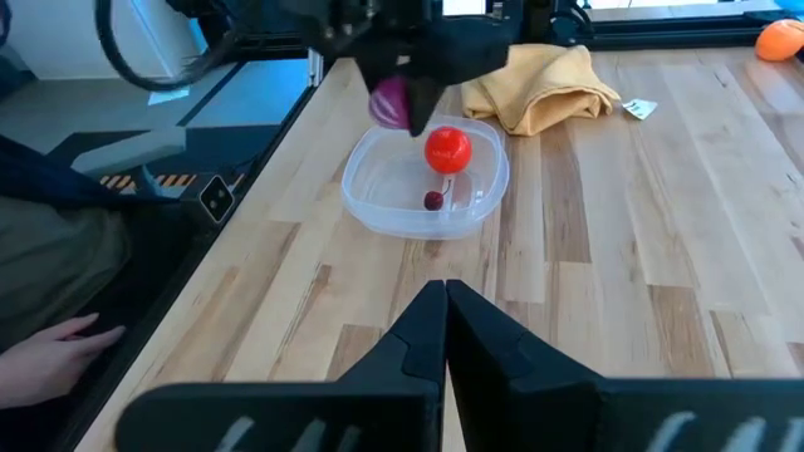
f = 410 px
What side-to-side motion aligns the claw with the red round fruit at <449, 150>?
Answer: Right 34mm
Compute the depth of the red round fruit at <449, 150> in camera coordinates.
Answer: 459mm
